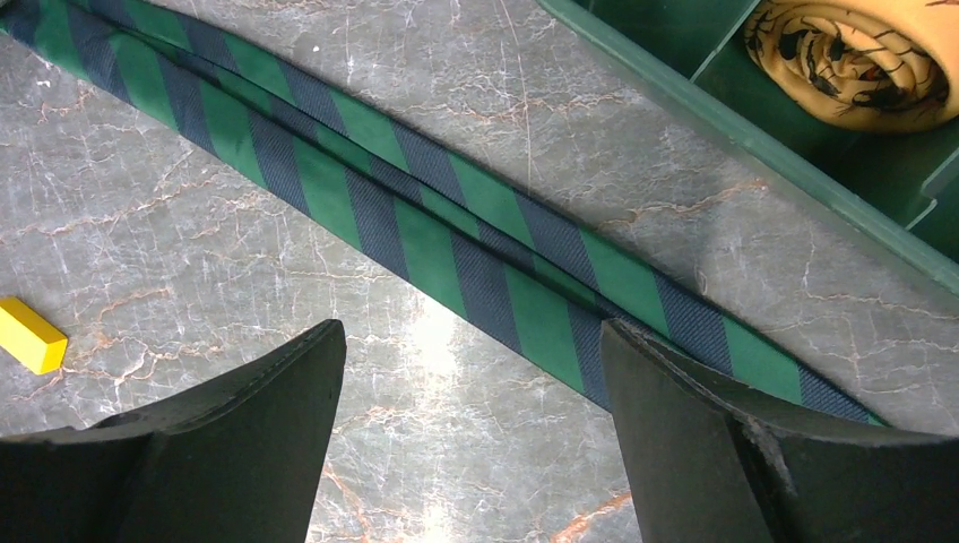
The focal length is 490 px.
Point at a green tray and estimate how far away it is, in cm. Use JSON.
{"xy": [880, 180], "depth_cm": 13.6}
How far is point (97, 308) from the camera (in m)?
0.30
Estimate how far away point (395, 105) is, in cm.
22.1
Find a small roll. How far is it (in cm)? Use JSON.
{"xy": [900, 33], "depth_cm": 10.6}
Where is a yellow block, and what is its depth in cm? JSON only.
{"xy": [31, 339], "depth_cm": 30.1}
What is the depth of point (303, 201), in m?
0.23
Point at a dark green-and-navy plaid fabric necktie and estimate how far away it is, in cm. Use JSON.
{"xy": [510, 265], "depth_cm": 21.5}
